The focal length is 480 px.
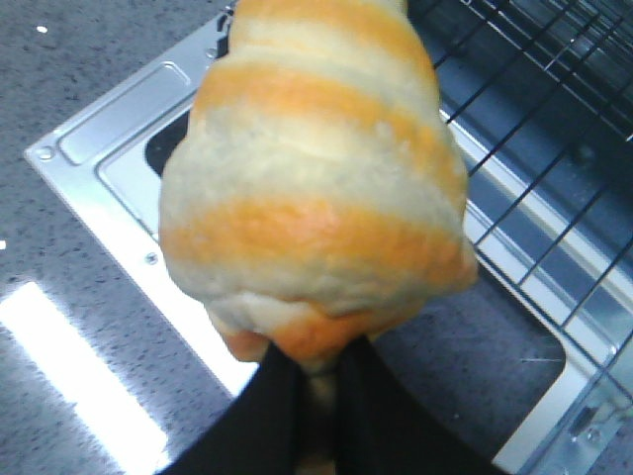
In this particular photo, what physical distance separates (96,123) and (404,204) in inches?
8.03

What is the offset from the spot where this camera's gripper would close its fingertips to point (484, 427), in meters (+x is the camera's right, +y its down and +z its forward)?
(0.079, 0.065, 0.119)

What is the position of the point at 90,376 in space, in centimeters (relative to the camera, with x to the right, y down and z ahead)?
(-11.2, 7.3, 23.8)

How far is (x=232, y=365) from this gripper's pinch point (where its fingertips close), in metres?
0.111

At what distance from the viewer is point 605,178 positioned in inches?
10.83

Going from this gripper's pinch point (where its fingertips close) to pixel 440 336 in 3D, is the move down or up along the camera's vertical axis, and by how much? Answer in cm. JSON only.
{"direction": "down", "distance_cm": 2.6}

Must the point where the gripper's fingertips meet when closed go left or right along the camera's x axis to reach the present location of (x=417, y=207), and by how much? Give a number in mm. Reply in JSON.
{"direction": "right", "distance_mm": 19}

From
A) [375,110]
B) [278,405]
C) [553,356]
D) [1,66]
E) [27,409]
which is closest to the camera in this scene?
[278,405]

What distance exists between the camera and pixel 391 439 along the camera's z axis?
0.223 ft

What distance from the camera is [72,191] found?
23.4cm

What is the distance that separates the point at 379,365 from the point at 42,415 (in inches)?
8.17

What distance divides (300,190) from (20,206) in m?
0.232

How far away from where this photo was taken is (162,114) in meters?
0.253

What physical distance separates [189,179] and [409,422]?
6.3cm

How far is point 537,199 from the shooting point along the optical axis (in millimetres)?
264

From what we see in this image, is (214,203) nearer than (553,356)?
Yes

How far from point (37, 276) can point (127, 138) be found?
0.085 m

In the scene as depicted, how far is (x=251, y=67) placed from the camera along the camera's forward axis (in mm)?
100

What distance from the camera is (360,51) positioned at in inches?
4.11

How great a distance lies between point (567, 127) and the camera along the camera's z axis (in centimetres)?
28.4

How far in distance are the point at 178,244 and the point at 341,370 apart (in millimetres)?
43

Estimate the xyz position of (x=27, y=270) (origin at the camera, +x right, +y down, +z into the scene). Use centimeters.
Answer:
(-15.0, 2.2, 25.1)

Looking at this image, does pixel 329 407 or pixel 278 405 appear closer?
pixel 278 405

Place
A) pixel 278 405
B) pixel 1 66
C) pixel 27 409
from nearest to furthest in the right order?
pixel 278 405 < pixel 27 409 < pixel 1 66

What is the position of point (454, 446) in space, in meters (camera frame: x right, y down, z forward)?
(0.018, 0.030, 0.066)

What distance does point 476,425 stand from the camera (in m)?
0.237

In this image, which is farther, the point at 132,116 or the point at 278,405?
the point at 132,116
